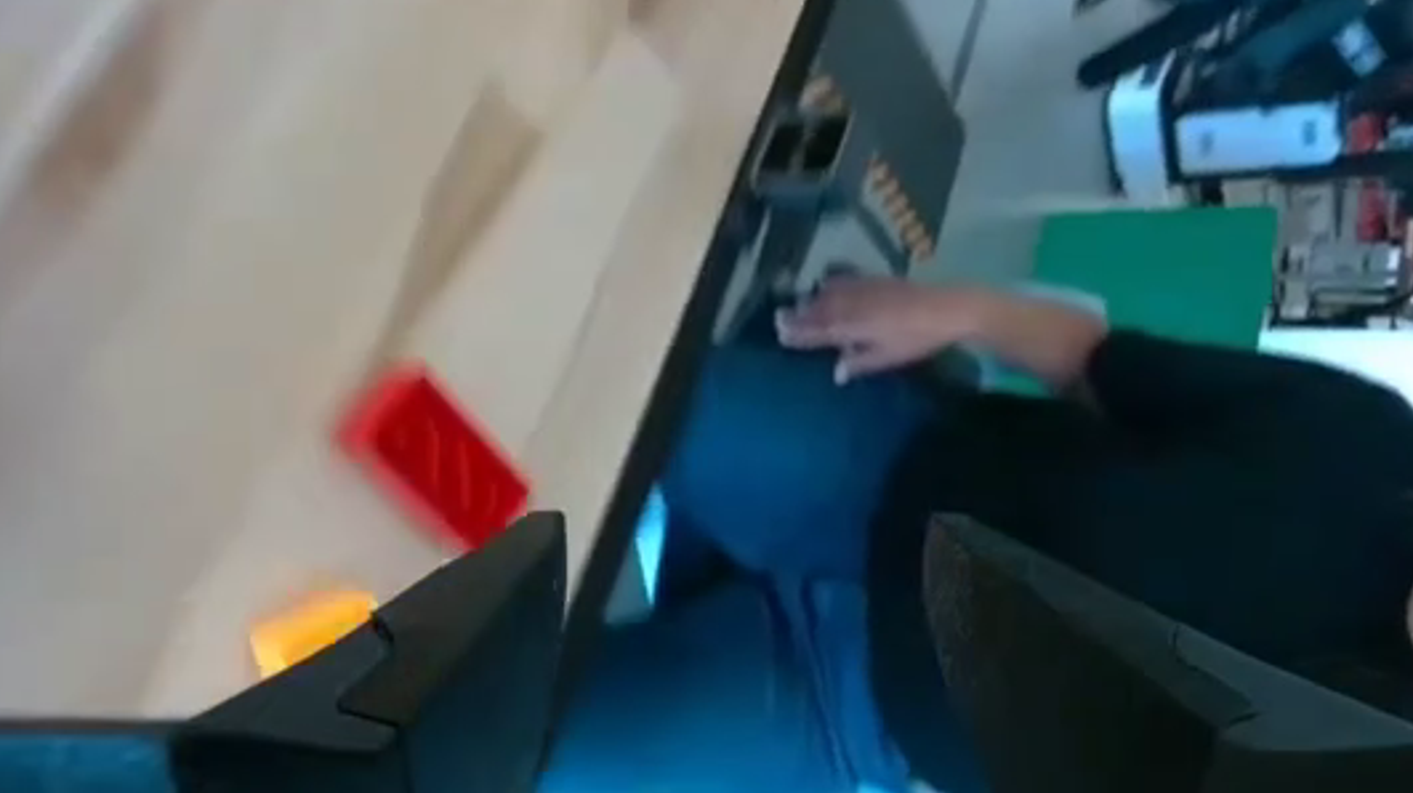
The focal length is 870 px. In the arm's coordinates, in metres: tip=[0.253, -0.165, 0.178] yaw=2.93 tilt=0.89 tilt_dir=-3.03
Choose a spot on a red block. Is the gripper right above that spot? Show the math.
Red block: pixel (435, 453)
Where the gripper would land: (177, 431)
Gap right in the image ≈ 0.066 m
Gap up in the image ≈ -0.011 m
Image right, in the arm's axes = (cos(yaw), sin(yaw)) = (cos(2.93), sin(2.93)) = (-0.978, 0.210)
Image up, in the arm's axes = (-sin(yaw), cos(yaw)) = (-0.210, -0.978)
Move = gap right × image right + gap up × image up = 0.066 × (-0.978, 0.210) + (-0.011) × (-0.210, -0.978) = (-0.062, 0.025) m
New position = tip + move = (0.253, -0.165) + (-0.062, 0.025) = (0.191, -0.140) m
Distance to move = √((-0.062)² + 0.025²) = 0.067 m
Lined up (within 0.02 m)? 0.067 ≥ 0.02, so no
